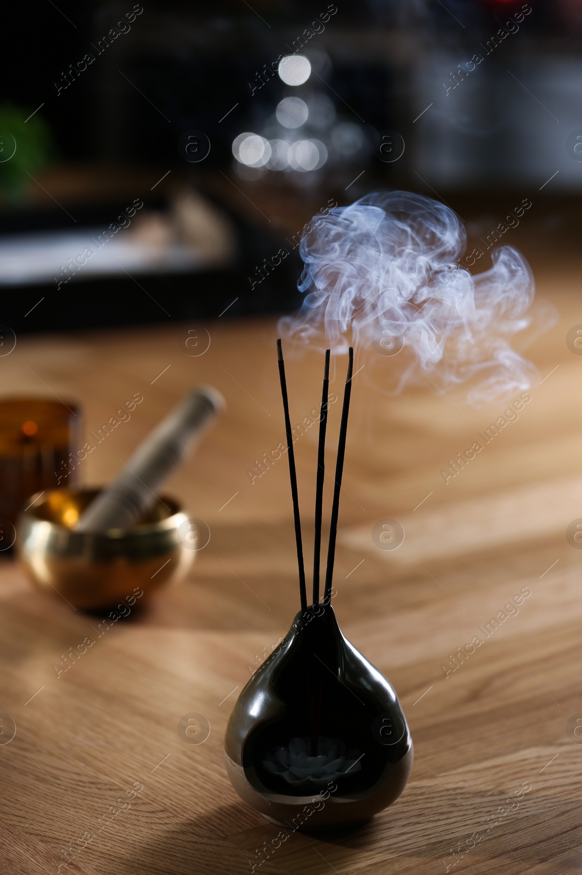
1. what depth is pixel [556, 621] at
approximately 32.4 inches
2. In this picture, how far from the camera is the golden singing bowl?
approximately 31.8 inches
3. Depth reading at pixel [545, 472]?
approximately 42.6 inches
4. How far is it from the incense stick at [292, 476] over to the golden singing bowl at [100, 552]?
approximately 7.8 inches
